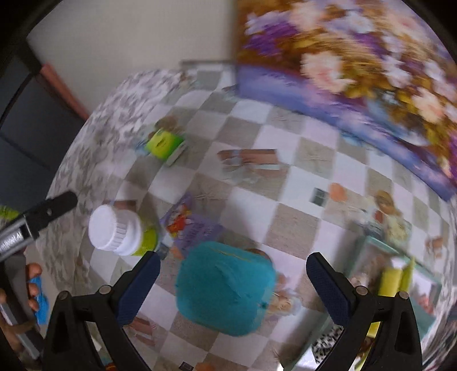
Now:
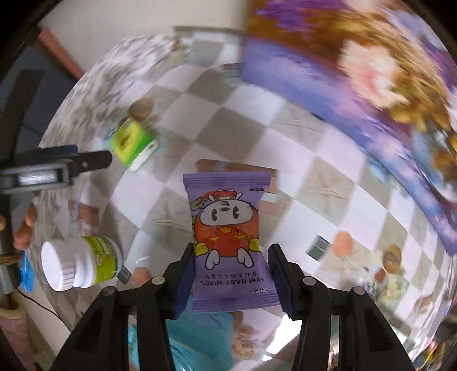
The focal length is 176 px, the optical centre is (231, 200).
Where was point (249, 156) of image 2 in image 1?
[254, 144]
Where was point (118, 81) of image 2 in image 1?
[139, 107]
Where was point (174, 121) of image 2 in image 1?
[195, 129]
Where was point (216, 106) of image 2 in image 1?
[225, 116]
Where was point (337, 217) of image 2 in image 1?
[326, 173]
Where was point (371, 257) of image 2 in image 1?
[365, 201]
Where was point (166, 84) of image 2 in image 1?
[183, 105]
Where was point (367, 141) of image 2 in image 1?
[336, 120]
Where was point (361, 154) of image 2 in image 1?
[335, 131]
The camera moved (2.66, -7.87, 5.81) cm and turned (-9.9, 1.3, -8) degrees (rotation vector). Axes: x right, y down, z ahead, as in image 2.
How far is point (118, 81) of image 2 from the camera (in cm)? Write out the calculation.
Same point in image 1: (139, 107)
Lens distortion: too large to triangulate
Depth ≈ 22.7 cm
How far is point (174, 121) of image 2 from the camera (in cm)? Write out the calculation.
Same point in image 1: (195, 129)
Lens distortion: too large to triangulate
Depth ≈ 20.1 cm
